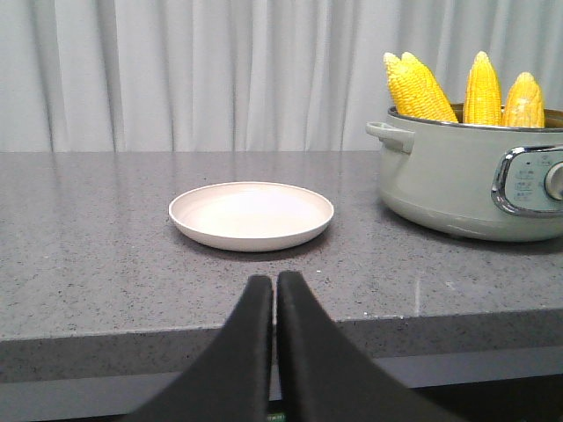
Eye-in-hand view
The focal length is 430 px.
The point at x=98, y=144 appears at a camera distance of 0.920 m.
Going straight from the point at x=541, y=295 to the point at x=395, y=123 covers 0.242 m.
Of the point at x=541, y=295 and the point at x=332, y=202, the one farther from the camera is the point at x=332, y=202.
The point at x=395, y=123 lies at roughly 0.534 m from the camera.
